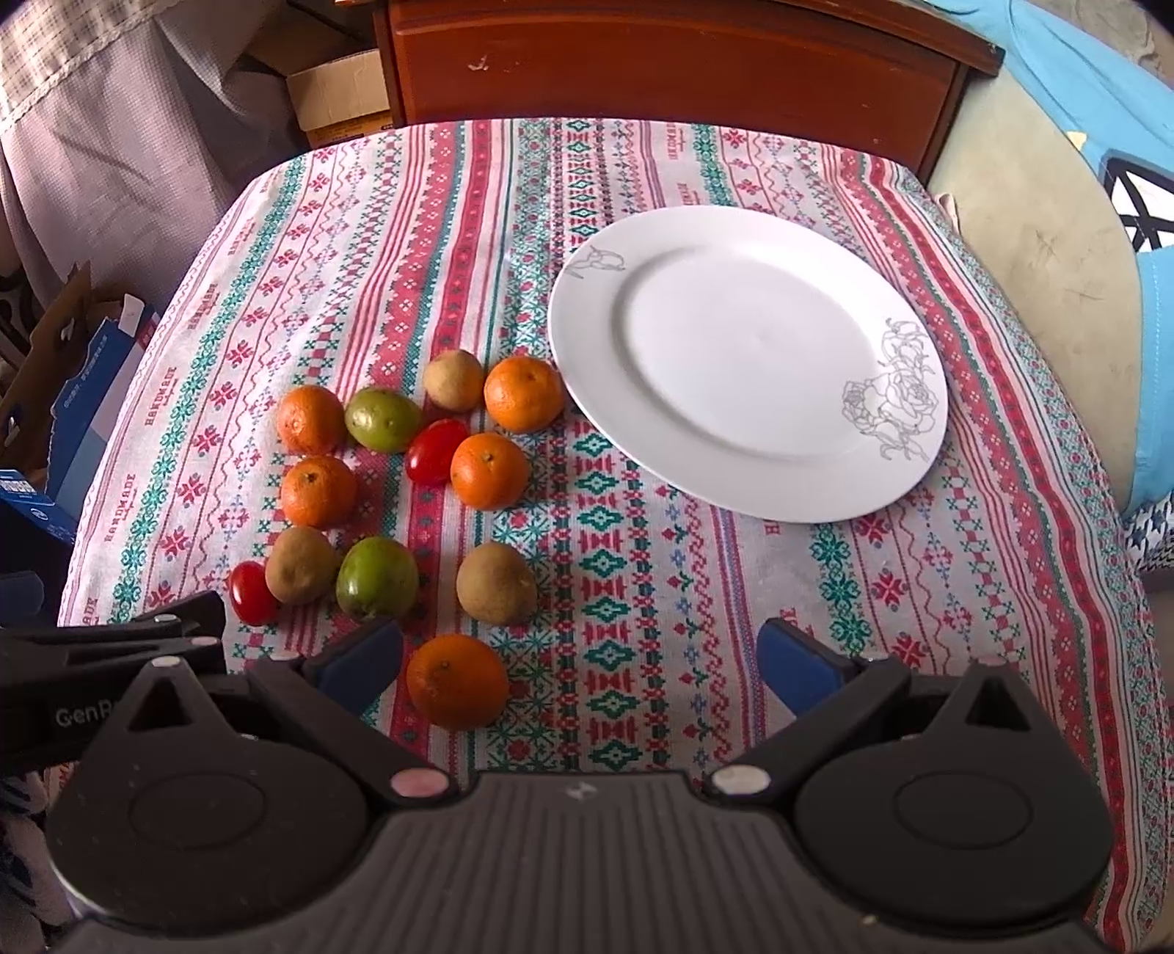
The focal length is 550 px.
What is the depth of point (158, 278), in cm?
43.4
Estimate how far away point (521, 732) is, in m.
0.17
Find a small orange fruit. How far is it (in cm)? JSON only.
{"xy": [523, 389], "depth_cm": 21.6}
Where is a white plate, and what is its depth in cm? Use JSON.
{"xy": [727, 346], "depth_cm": 25.2}
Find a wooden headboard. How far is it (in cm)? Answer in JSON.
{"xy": [862, 74], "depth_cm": 28.0}
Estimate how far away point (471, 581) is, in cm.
18.0
